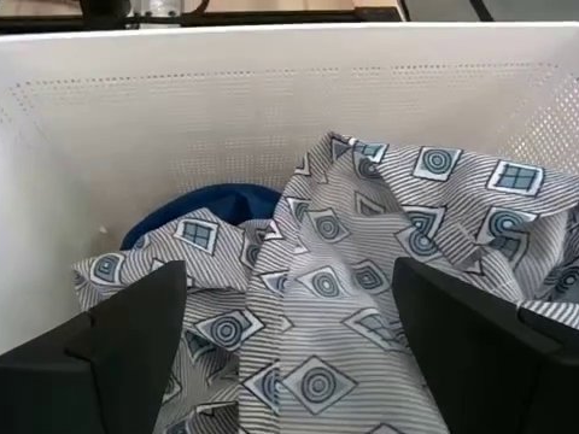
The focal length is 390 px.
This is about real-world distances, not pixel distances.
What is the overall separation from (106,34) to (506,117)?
26.4 centimetres

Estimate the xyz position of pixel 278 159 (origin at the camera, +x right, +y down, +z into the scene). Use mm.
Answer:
(-9, -43, 297)

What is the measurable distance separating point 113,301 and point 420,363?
0.072 m

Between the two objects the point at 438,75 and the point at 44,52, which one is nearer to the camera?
the point at 44,52

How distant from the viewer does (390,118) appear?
0.918ft

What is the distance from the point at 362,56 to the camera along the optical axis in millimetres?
232

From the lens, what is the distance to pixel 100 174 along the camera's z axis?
10.93 inches

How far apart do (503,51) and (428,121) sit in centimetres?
6.1

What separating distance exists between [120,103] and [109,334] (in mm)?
199

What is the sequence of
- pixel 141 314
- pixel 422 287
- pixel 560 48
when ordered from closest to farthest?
pixel 141 314 → pixel 422 287 → pixel 560 48

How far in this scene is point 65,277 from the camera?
10.54 inches

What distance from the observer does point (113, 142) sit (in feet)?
0.833

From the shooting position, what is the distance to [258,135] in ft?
0.895

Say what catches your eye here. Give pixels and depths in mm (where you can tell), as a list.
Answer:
- grey patterned cloth (288, 314)
- blue cloth (230, 201): 291 mm

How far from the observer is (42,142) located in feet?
0.770

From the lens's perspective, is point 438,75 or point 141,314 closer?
point 141,314

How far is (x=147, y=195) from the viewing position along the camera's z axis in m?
0.310

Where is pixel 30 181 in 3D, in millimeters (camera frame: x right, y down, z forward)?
(-160, -22, 230)
